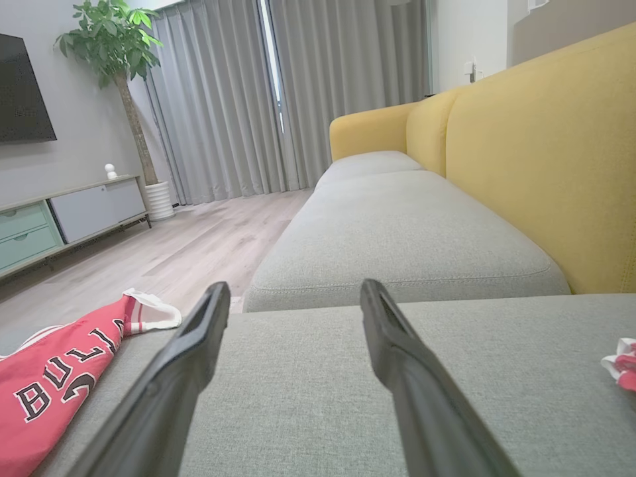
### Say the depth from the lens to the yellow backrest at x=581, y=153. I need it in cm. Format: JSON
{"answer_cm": 54.5}

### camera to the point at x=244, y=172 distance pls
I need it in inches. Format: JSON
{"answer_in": 147.7}

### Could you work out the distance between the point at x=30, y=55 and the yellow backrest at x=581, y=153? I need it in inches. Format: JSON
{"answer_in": 130.6}

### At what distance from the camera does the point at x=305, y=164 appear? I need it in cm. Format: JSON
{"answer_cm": 364.4}

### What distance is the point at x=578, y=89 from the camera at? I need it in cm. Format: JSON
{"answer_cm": 55.9}

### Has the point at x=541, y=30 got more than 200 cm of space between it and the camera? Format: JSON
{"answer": false}

